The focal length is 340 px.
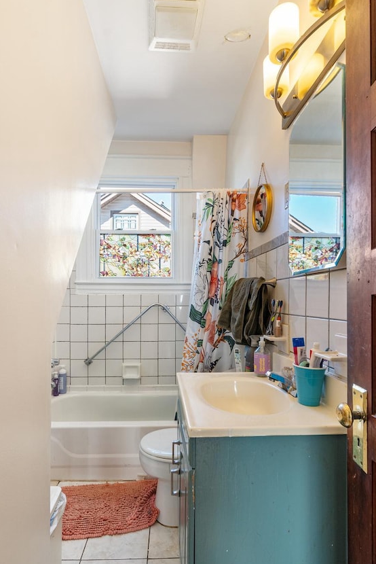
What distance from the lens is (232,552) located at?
0.88 meters

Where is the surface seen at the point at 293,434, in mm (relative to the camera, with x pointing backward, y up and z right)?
(-907, -412, 285)

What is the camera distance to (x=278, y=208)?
5.22ft

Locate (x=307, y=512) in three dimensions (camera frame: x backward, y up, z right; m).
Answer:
(-0.90, -0.62, 0.32)

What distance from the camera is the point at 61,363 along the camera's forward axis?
9.16ft

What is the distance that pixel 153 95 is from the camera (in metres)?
2.31

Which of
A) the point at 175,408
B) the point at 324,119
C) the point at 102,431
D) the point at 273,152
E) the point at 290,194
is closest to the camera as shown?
the point at 324,119

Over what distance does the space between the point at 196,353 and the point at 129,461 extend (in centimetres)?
83

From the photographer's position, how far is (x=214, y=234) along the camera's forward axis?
7.24 feet

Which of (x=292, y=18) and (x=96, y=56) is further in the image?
(x=96, y=56)

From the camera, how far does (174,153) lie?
3017mm

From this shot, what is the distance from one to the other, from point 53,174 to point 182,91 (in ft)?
4.82

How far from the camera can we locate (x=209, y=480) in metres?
0.89

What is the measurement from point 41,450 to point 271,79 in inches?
64.9

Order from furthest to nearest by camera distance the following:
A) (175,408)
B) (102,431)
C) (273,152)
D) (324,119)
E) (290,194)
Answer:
(175,408)
(102,431)
(273,152)
(290,194)
(324,119)

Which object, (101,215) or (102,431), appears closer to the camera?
(102,431)

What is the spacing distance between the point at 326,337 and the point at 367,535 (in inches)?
21.9

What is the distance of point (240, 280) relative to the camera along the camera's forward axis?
5.95ft

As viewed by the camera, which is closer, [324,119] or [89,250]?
[324,119]

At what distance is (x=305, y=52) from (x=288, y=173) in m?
0.43

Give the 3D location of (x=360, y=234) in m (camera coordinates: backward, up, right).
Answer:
(-0.73, 0.10, 0.36)

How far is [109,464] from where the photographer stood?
2.14 meters

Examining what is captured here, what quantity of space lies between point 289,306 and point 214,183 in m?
1.76
